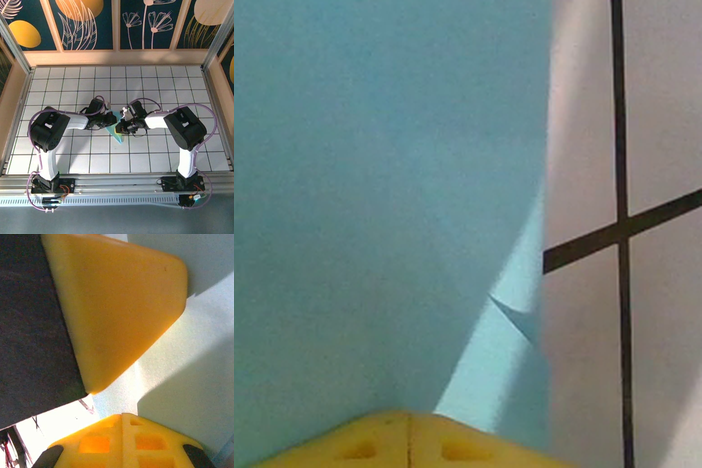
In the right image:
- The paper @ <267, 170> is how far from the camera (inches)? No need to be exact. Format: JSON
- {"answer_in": 3}
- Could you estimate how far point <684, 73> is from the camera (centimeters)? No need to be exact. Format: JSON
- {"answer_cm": 15}
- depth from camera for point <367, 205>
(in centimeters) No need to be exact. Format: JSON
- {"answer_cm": 9}
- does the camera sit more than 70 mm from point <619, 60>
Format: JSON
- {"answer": true}
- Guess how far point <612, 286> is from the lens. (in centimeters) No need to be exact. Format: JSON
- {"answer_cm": 14}
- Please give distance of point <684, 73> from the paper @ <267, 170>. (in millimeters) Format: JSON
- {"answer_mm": 104}
